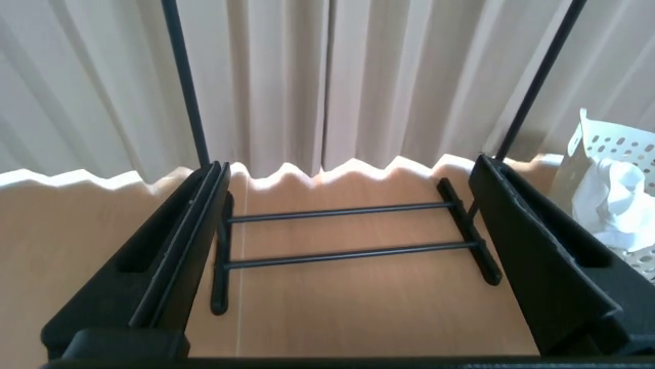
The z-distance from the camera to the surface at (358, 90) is 104 cm.
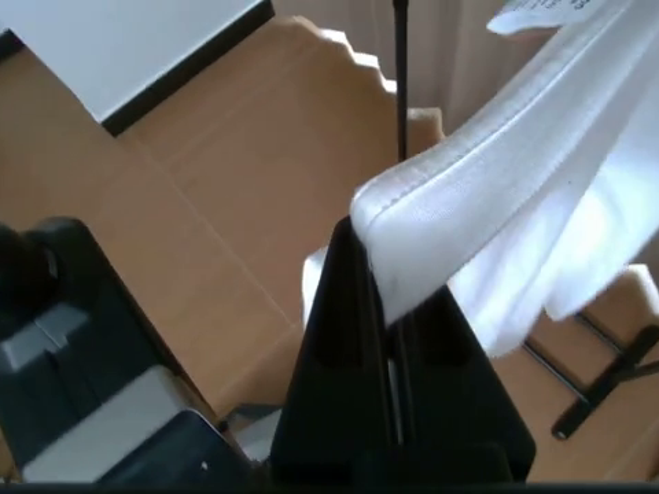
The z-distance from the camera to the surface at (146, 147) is 178 cm.
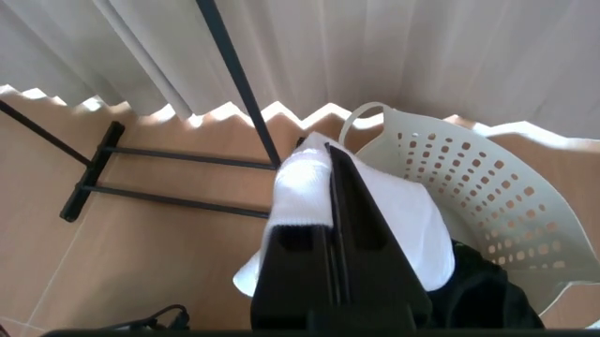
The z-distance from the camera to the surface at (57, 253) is 100 cm.
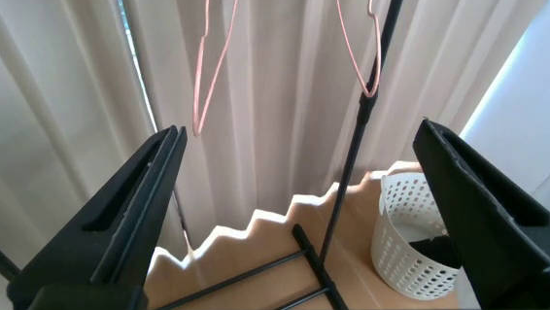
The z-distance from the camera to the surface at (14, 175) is 77 cm.
